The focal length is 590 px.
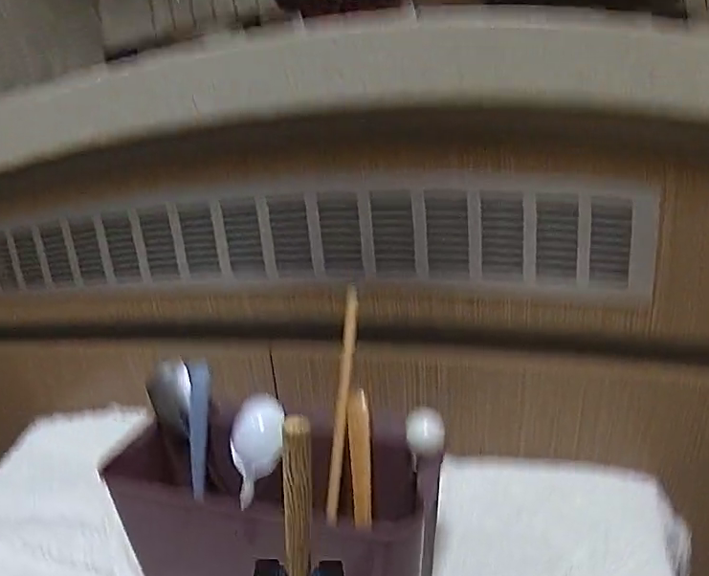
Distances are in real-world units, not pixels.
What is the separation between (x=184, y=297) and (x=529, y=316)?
0.878 ft

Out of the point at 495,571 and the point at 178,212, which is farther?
the point at 178,212

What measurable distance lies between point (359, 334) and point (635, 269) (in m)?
0.21

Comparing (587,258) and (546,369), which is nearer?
(587,258)

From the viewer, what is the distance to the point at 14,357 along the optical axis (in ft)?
1.78

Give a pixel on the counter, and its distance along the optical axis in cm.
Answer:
(397, 62), 34.4 cm

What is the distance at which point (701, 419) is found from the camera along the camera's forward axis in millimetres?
390

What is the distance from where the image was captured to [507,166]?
373 millimetres

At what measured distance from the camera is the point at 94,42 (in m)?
0.95

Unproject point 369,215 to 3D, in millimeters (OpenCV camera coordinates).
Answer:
(11, -50, 408)

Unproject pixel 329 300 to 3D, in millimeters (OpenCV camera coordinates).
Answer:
(-18, 10, 437)

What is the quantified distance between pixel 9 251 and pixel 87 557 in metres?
0.30

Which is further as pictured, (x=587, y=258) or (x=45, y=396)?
(x=45, y=396)

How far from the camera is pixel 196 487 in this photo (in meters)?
0.34

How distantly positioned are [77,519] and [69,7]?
0.89 meters

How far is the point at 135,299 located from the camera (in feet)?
1.57

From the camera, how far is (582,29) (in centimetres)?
30.8

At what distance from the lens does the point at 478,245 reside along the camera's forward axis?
0.40 m
